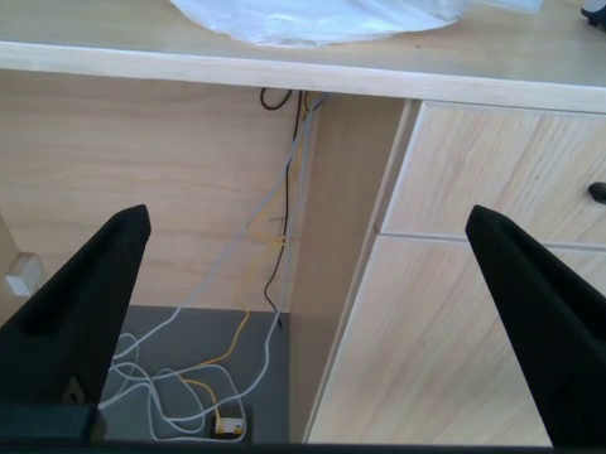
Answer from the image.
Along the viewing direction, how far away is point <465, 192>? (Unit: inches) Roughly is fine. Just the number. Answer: 14
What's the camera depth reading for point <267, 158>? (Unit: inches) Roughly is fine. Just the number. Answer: 35
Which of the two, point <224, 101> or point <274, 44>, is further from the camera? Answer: point <224, 101>
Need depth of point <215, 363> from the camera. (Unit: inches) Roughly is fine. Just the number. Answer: 43
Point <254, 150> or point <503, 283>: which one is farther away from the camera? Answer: point <254, 150>
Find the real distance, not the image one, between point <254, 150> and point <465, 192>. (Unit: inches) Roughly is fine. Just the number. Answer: 23
